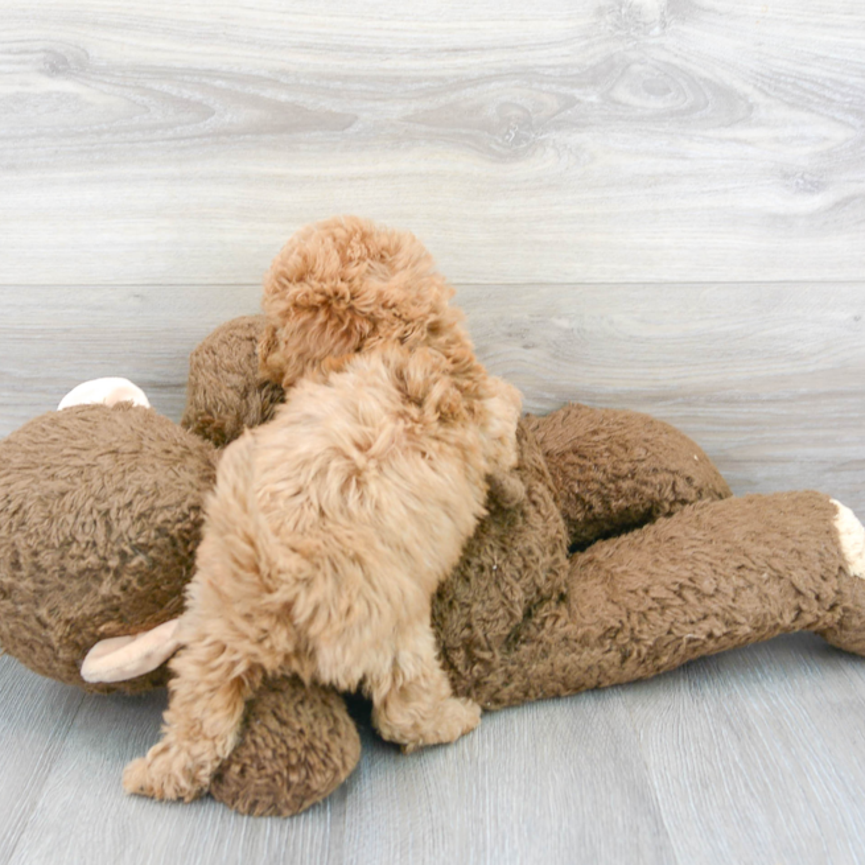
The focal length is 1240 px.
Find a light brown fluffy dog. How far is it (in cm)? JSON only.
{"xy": [341, 506], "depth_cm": 59.5}
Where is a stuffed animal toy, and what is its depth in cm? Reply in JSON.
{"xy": [505, 606], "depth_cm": 68.2}
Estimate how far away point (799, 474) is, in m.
0.842
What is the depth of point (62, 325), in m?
0.796
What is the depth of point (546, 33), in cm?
73.7
